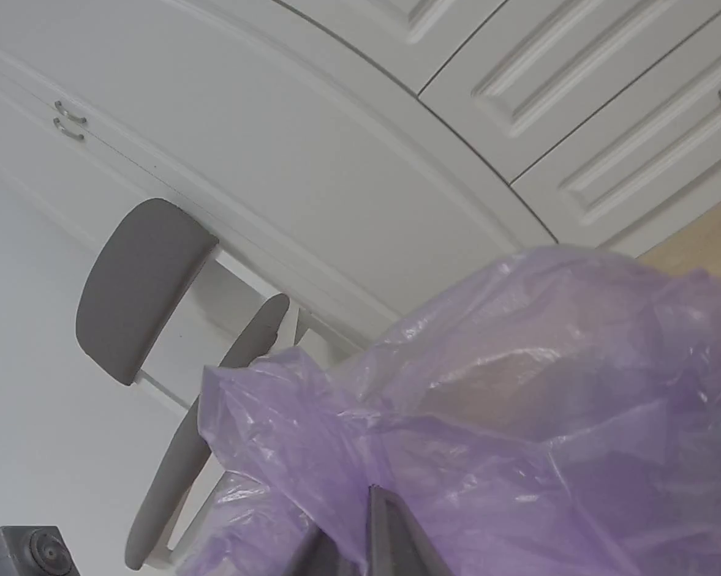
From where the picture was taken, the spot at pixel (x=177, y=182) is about 573 mm away.
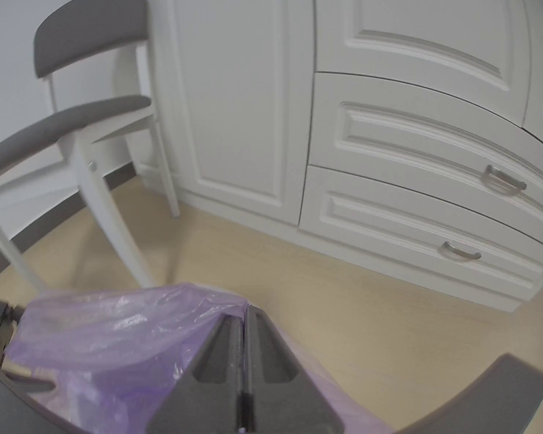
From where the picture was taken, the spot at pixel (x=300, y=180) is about 437 mm away.
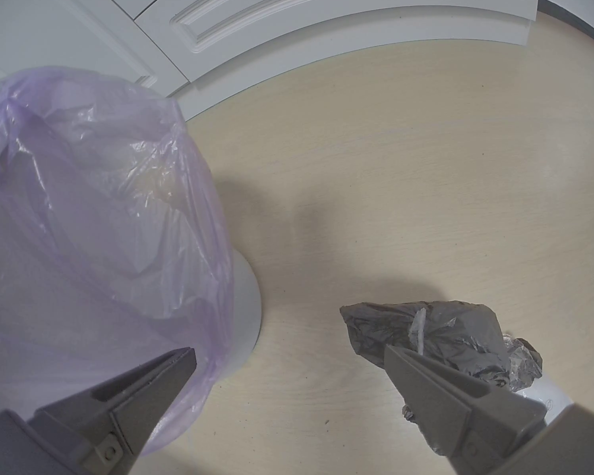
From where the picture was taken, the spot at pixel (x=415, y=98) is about 248 mm away.
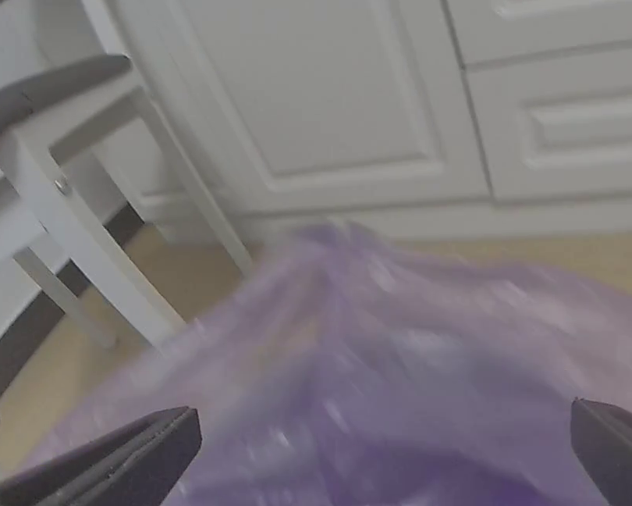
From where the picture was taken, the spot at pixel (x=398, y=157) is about 514 mm away.
